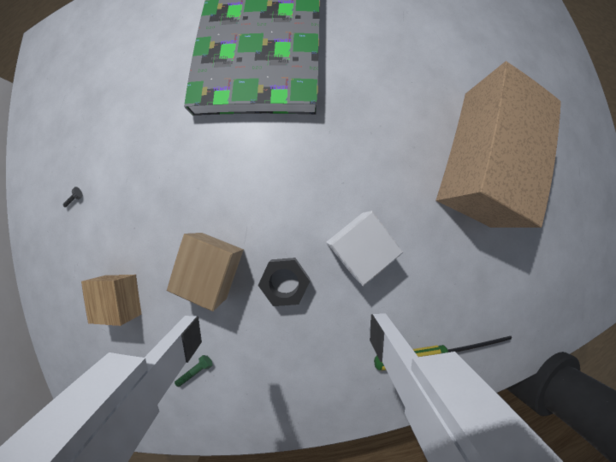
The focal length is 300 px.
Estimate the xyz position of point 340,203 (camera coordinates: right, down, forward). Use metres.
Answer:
(0.029, -0.025, 0.273)

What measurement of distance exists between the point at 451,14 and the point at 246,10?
0.782ft

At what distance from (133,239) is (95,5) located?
341 mm

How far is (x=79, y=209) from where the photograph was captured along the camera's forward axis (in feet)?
0.879

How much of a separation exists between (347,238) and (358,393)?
0.167m

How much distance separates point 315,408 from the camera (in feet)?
0.903

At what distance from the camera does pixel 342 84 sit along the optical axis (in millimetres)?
271

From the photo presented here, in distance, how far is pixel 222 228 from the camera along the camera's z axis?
10.68 inches

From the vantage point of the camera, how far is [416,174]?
0.274 meters

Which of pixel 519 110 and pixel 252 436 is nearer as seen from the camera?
pixel 519 110

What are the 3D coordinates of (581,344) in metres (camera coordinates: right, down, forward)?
(0.382, 0.158, 0.282)

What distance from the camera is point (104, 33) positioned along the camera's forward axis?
0.265m

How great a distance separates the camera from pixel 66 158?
0.267 m

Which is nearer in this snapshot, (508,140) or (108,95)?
(508,140)

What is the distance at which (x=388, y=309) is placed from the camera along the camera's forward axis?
27.5 centimetres

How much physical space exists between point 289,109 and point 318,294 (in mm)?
172
